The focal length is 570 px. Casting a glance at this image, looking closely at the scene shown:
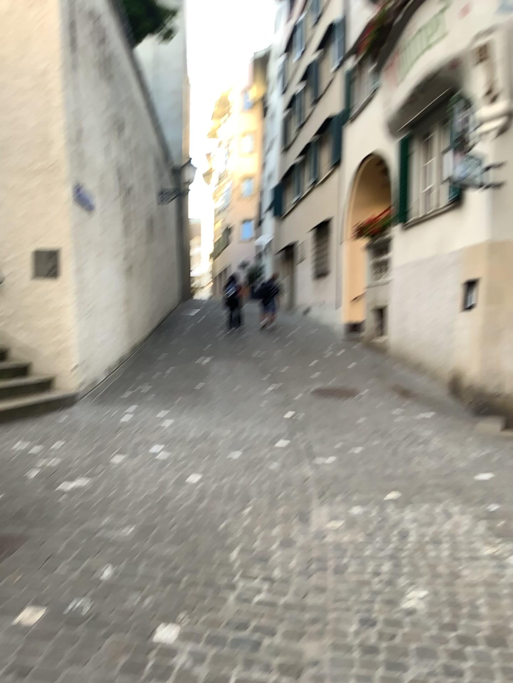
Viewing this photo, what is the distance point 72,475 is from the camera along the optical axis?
166 inches

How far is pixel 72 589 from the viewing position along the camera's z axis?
2.57 m

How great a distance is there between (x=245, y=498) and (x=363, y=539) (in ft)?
2.84

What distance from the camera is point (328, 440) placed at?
4.93m

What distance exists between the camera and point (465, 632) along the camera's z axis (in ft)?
7.70

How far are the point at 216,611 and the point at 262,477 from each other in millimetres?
1738

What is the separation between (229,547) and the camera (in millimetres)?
3143

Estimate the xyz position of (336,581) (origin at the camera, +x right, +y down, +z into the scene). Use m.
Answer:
(0.40, 1.22, 2.80)

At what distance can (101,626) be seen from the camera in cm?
230

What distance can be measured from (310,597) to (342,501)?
1.26 metres

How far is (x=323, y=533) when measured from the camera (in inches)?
133

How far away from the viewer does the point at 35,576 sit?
268cm

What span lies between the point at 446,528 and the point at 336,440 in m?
1.57

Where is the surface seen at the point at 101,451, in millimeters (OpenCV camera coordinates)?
(-1330, 1011, 4902)

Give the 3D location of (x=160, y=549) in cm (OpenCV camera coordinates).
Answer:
(-51, 115, 303)

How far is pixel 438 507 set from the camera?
3754 millimetres
